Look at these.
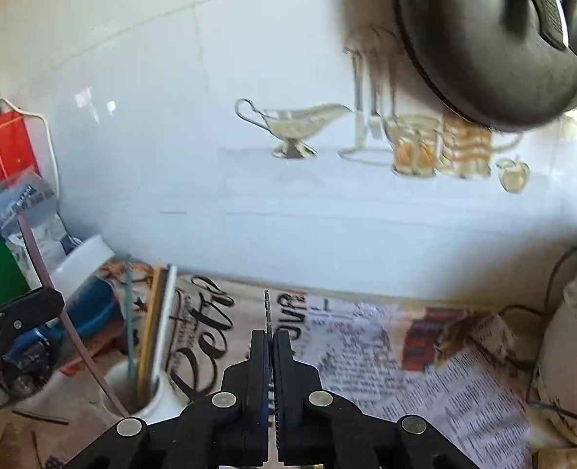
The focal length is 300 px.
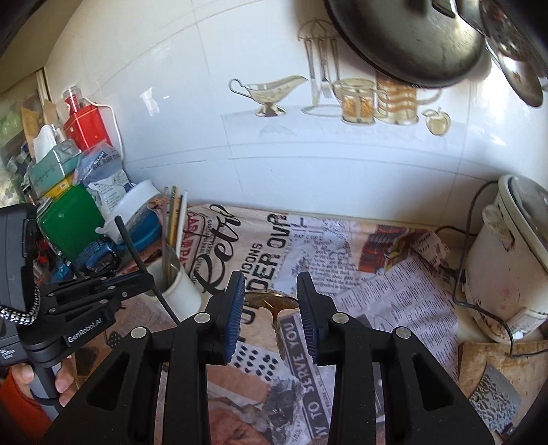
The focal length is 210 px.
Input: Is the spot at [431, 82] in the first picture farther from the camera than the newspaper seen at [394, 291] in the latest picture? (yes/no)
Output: No
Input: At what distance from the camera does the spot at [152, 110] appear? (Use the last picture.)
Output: 37.4 cm
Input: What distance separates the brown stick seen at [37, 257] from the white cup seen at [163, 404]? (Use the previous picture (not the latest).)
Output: 21.3 cm
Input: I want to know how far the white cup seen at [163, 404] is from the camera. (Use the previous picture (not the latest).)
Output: 26.2 cm
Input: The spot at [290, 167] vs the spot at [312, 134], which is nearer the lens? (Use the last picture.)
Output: The spot at [312, 134]
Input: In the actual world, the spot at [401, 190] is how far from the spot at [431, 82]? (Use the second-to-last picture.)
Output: 13.9 cm
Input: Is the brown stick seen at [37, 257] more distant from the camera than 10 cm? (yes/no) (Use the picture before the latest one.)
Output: Yes
